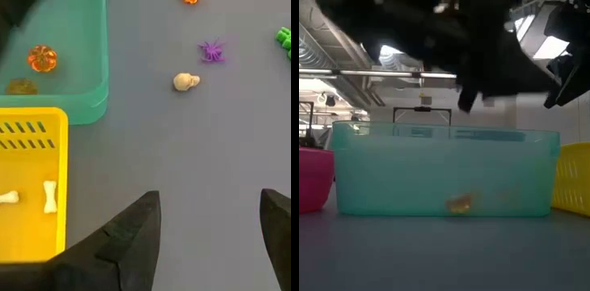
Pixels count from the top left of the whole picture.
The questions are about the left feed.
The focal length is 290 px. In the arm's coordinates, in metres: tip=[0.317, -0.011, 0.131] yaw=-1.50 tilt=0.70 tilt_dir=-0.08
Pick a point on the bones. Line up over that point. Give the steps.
Bones: pixel (1, 200)
Spot straight below the gripper: (172, 235)
Offset right in the image ≈ -0.131 m
Offset up in the image ≈ 0.021 m
Image right, in the arm's axes = (cos(yaw), sin(yaw)) = (cos(-1.50), sin(-1.50)) = (0.071, -0.997)
Image up, in the arm's axes = (-sin(yaw), cos(yaw)) = (0.997, 0.071)
Move = offset right · image right + offset up · image up = -0.131 · (0.071, -0.997) + 0.021 · (0.997, 0.071) = (0.012, 0.132) m
New position = tip + move = (0.317, -0.011) + (0.012, 0.132) = (0.329, 0.121) m
Distance to move = √(0.012² + 0.132²) = 0.133 m
Lined up to begin with (within 0.02 m)? 0.133 ≥ 0.02, so no
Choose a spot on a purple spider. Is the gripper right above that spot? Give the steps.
Purple spider: pixel (211, 50)
Spot straight below the gripper: (172, 235)
Offset right in the image ≈ 0.033 m
Offset up in the image ≈ 0.174 m
Image right, in the arm's axes = (cos(yaw), sin(yaw)) = (cos(-1.50), sin(-1.50)) = (0.071, -0.997)
Image up, in the arm's axes = (-sin(yaw), cos(yaw)) = (0.997, 0.071)
Move = offset right · image right + offset up · image up = 0.033 · (0.071, -0.997) + 0.174 · (0.997, 0.071) = (0.176, -0.021) m
New position = tip + move = (0.317, -0.011) + (0.176, -0.021) = (0.493, -0.032) m
Distance to move = √(0.176² + (-0.021)²) = 0.177 m
Lined up (within 0.02 m)? 0.177 ≥ 0.02, so no
